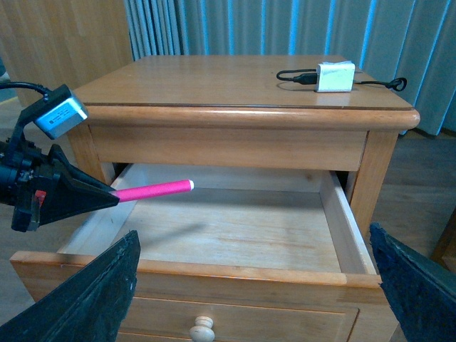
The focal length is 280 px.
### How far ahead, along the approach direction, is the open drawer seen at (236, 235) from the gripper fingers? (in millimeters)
260 millimeters from the fingertips.

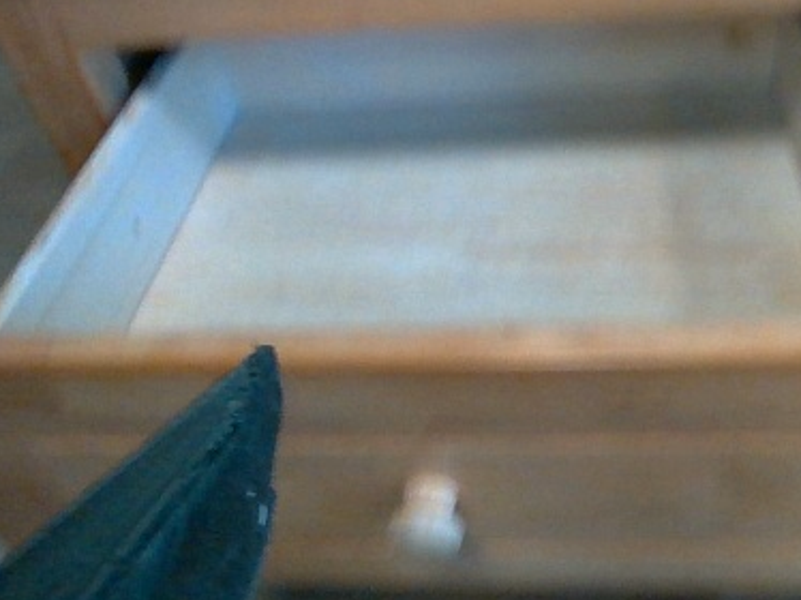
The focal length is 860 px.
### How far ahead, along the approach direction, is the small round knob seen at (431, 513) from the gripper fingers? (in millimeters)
113 millimeters from the fingertips.

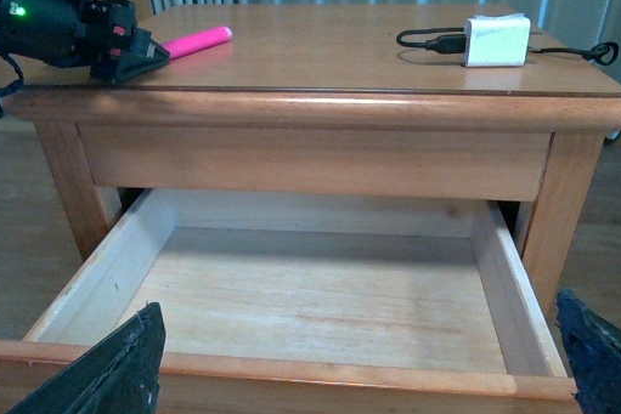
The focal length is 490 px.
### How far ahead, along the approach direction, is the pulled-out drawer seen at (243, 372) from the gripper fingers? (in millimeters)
102 millimeters from the fingertips.

